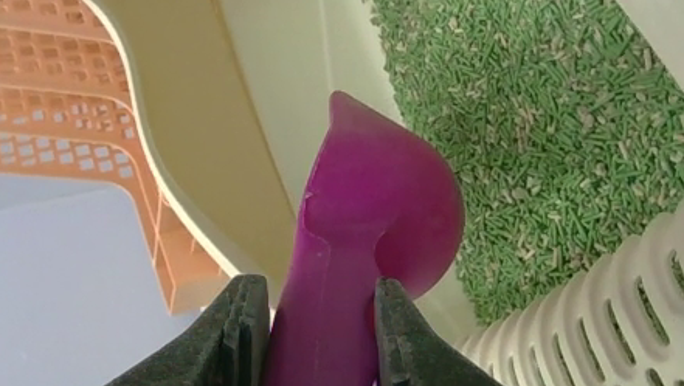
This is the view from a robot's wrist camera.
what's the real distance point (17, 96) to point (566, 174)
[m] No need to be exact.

0.63

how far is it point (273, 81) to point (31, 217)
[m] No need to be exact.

0.85

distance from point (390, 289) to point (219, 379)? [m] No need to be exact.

0.05

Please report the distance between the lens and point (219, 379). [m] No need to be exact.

0.09

